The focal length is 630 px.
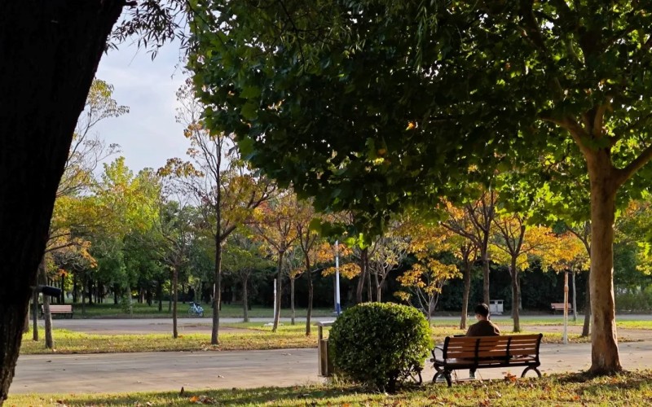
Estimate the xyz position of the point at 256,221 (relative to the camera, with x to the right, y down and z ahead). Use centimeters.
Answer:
(-256, 67, 2320)

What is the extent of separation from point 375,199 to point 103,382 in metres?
7.02

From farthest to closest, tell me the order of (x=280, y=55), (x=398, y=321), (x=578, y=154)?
(x=578, y=154) > (x=398, y=321) > (x=280, y=55)

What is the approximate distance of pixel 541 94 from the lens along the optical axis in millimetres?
8078

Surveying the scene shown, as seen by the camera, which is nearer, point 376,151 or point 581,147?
point 376,151

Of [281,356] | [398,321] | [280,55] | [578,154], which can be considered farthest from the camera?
[281,356]

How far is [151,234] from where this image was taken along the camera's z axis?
2773 centimetres

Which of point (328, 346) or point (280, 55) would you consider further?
point (328, 346)

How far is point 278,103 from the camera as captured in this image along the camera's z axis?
8086mm

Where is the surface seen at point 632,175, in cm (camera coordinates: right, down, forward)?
(557, -51, 1145)

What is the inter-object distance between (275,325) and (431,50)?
20.5 metres

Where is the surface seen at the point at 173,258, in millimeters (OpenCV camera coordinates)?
(-5921, 2132, 24453)

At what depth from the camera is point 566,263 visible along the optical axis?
32.2 metres

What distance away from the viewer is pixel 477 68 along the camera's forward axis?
799 cm

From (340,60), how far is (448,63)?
1.77 metres

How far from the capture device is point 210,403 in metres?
8.48

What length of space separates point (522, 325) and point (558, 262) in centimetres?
432

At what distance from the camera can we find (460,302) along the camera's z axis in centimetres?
4975

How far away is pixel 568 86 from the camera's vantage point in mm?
8211

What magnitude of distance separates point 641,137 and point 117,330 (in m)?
23.8

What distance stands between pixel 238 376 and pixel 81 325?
2275 centimetres

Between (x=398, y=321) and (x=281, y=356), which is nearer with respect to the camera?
(x=398, y=321)

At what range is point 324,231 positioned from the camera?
7.86m
